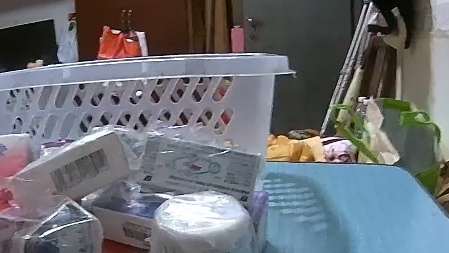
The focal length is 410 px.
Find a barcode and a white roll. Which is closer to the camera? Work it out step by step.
Barcode: pixel (89, 167), depth ≈ 24.1 cm
White roll: pixel (202, 244), depth ≈ 15.9 cm
Depths: 15.9 < 24.1
Closer to the camera: white roll
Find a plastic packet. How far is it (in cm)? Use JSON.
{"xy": [58, 249], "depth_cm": 16.5}
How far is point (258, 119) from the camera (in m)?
0.321
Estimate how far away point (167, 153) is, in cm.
24.4
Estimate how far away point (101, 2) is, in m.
2.553
